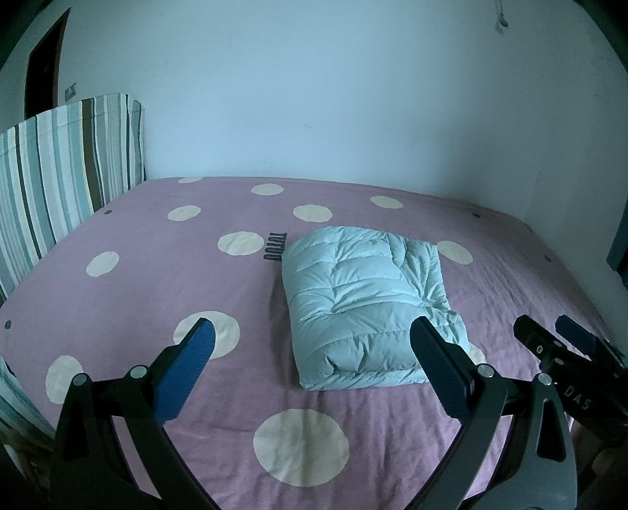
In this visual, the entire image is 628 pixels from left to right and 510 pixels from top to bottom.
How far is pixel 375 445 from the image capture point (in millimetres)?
208

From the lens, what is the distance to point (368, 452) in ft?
0.66

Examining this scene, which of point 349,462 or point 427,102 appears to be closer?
point 349,462

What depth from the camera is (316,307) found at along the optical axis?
0.996 ft

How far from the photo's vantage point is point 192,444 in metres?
0.19

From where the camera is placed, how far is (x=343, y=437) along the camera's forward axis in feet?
0.72

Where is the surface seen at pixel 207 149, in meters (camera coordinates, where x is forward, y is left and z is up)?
(0.864, 0.432, 0.430)

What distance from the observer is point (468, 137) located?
2.403ft

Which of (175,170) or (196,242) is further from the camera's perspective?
(175,170)

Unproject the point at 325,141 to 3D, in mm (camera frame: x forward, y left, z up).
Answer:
(823, -43, 413)

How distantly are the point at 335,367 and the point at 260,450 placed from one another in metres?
0.13

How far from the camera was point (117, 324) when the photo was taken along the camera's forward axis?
0.30m

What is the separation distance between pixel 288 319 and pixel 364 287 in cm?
13.0

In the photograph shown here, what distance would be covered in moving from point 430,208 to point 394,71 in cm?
51.8

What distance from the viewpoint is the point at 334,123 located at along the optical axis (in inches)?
30.78

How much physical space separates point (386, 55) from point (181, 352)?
95.8 cm

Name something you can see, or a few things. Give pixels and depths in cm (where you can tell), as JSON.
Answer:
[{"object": "plain white wall", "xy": [313, 97], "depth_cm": 73.6}, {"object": "striped headboard cushion", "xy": [57, 172]}, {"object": "purple polka-dot bedsheet", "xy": [155, 274], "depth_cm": 41.4}]
